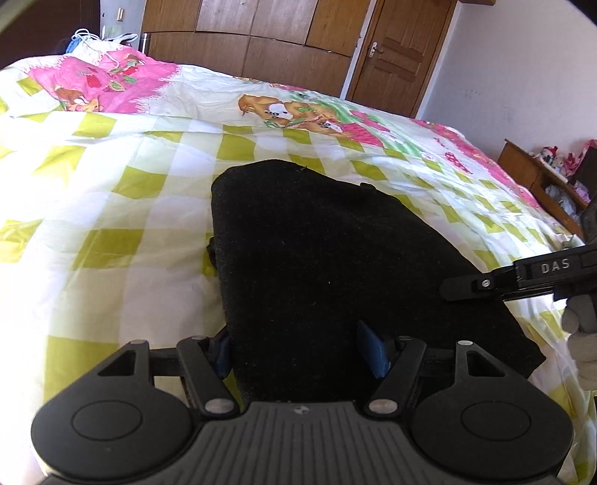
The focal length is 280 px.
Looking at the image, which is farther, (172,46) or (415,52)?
(415,52)

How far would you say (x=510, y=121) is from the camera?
5.535 feet

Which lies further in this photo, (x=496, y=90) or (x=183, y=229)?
(x=496, y=90)

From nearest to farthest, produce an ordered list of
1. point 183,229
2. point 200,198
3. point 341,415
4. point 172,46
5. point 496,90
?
point 341,415
point 183,229
point 200,198
point 172,46
point 496,90

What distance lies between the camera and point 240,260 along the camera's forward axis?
13.7cm

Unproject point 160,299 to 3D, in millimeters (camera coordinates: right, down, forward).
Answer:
(-98, 29, 175)

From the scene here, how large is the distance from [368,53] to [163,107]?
2.628 m

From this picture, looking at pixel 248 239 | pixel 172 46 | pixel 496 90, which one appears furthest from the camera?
pixel 496 90

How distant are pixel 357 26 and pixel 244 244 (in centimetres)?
238.8

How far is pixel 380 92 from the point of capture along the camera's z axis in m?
2.511

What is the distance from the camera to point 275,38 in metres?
1.624

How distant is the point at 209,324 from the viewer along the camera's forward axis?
0.572ft

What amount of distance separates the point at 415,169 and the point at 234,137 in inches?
14.22

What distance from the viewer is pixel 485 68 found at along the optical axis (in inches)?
71.48

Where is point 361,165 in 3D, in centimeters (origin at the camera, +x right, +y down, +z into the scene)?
(10.1, -15.6, 45.5)

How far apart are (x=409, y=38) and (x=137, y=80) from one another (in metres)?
2.772

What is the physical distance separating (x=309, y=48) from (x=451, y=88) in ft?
5.330

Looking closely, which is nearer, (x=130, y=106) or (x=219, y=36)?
(x=130, y=106)

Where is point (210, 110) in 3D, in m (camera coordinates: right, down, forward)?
(-0.200, -0.320, 0.531)

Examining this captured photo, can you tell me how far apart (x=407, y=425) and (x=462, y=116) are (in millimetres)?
2999

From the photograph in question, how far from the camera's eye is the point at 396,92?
2.525m

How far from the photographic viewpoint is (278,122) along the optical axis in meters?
0.552

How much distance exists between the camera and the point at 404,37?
2.064m
